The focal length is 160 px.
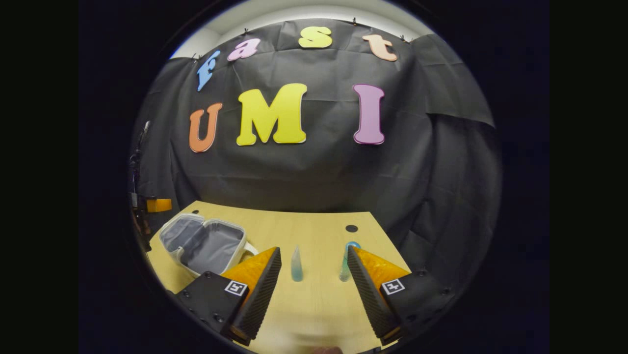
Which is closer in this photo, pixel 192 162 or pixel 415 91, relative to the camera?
pixel 415 91

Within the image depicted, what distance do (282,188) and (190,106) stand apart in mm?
847

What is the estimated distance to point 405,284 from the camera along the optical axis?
0.066m

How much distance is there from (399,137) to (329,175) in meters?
0.426

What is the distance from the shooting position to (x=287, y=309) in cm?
30.2

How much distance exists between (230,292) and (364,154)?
76.7cm

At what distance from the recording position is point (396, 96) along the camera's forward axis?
604mm

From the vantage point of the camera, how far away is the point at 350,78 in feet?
1.897

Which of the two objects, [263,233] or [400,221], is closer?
[263,233]

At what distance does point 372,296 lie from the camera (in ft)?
0.232

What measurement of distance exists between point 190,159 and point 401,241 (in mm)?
1498

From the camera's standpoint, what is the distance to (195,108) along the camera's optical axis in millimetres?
645

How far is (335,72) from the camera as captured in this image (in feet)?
1.861

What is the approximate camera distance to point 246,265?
0.105 meters

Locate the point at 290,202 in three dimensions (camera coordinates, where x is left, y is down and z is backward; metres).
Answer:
(0.111, 0.060, -0.815)

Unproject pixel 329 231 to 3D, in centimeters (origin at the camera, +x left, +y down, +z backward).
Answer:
(-7.5, 19.2, -67.2)

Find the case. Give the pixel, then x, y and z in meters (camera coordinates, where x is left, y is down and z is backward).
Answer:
(204, 243), at (0.402, 0.217, -0.473)
